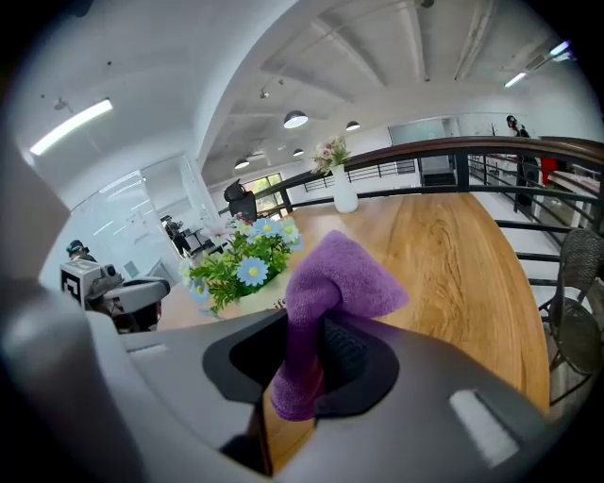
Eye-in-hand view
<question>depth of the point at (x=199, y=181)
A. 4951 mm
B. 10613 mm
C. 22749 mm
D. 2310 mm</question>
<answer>D</answer>
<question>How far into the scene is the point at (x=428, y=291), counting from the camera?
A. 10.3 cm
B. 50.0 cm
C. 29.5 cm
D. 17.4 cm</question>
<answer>D</answer>
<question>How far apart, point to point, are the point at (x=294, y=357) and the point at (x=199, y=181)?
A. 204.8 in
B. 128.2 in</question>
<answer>B</answer>
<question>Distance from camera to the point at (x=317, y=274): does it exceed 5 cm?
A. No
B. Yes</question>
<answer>B</answer>
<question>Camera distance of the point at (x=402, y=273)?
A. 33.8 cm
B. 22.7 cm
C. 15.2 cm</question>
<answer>B</answer>
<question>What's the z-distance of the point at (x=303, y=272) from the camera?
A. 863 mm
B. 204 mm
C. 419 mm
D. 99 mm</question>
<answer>D</answer>
